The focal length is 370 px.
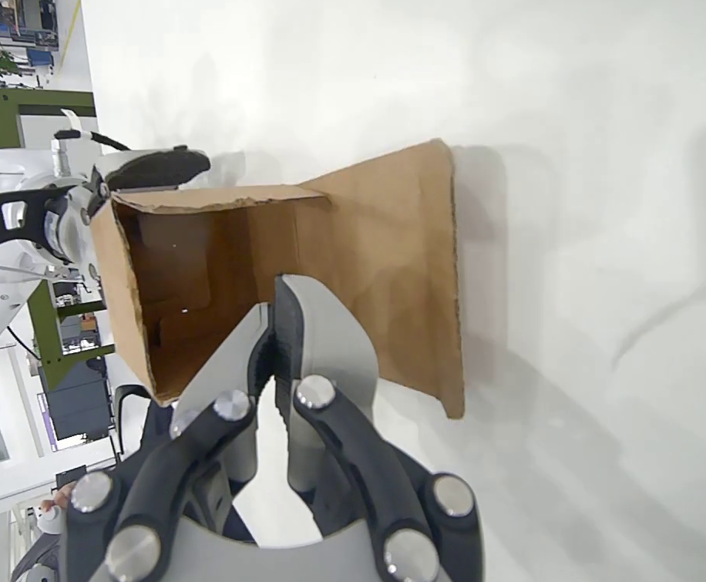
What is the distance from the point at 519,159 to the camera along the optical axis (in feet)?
0.31

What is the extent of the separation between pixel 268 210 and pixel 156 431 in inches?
29.08

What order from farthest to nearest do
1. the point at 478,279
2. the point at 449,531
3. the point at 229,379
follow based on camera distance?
the point at 478,279 > the point at 229,379 > the point at 449,531

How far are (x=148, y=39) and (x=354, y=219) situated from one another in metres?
0.28

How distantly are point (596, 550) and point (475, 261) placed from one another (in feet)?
0.27

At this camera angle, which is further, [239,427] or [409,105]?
[409,105]

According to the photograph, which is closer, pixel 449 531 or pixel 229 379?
pixel 449 531

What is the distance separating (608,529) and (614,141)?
0.300 ft

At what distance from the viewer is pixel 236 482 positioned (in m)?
0.08

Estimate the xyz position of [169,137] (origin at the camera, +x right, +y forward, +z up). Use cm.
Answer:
(-14.8, 27.4, 12.6)

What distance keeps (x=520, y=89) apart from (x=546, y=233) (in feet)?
0.11

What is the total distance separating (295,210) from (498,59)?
0.09 metres

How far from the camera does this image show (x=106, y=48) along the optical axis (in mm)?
368

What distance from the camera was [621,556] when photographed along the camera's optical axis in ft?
0.30

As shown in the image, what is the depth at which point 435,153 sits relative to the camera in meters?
0.11

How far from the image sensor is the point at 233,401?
3.10 inches

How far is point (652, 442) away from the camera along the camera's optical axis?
8.4cm

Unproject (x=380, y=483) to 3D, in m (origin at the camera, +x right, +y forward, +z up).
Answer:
(0.005, 0.065, -0.034)

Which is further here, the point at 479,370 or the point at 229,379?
the point at 479,370

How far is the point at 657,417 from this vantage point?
83 millimetres

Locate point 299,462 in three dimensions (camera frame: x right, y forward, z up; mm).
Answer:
(-13, 84, -40)

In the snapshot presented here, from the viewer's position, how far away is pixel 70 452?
166.46 inches

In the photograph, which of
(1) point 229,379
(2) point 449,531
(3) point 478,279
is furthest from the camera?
(3) point 478,279
